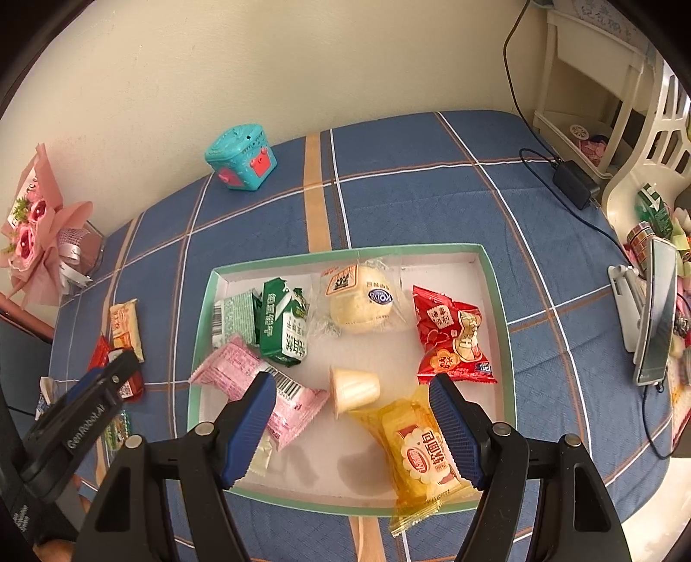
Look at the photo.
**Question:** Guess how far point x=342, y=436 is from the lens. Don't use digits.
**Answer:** twenty-one centimetres

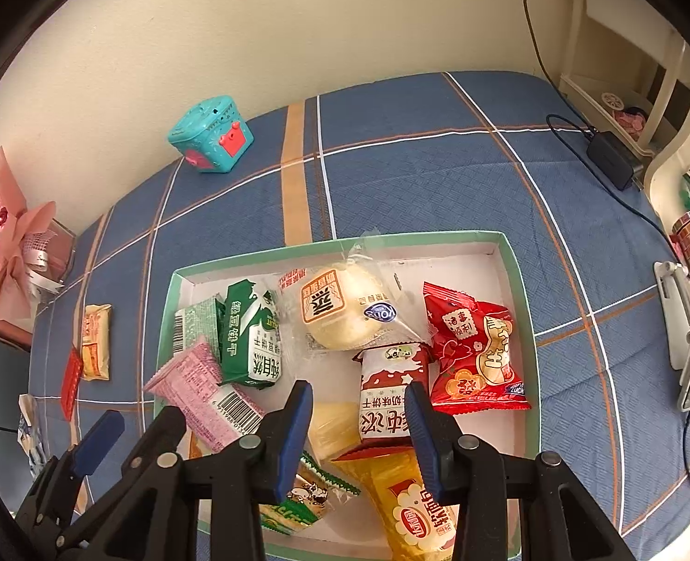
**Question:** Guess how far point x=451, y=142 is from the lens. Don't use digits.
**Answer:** twenty-six centimetres

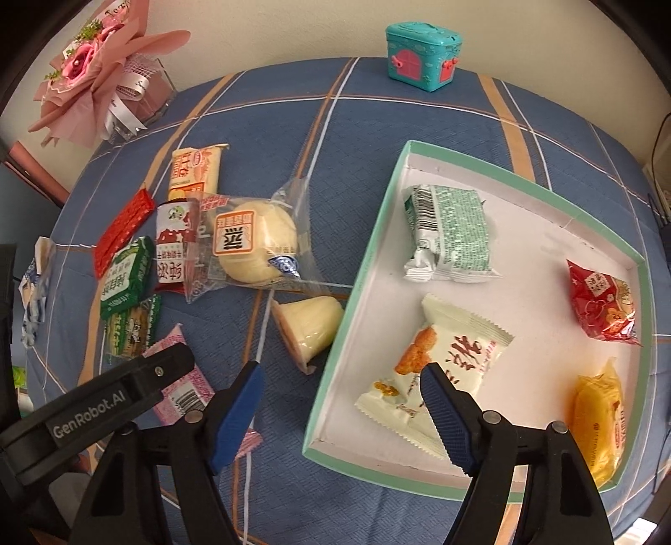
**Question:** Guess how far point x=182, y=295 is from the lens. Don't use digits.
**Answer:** nineteen centimetres

